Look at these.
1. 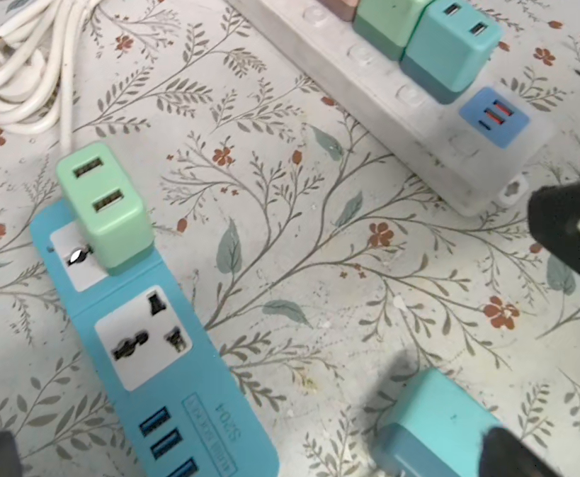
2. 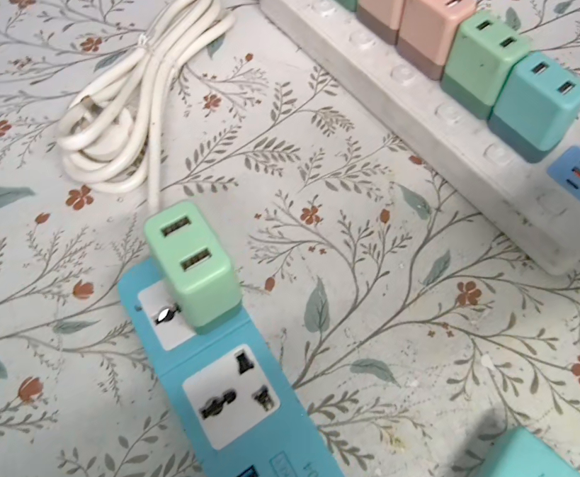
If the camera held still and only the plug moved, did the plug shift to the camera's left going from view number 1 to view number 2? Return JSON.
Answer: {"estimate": "no"}
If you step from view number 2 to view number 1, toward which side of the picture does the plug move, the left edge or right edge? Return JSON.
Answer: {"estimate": "left edge"}
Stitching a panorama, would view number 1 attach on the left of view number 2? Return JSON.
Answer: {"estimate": "no"}
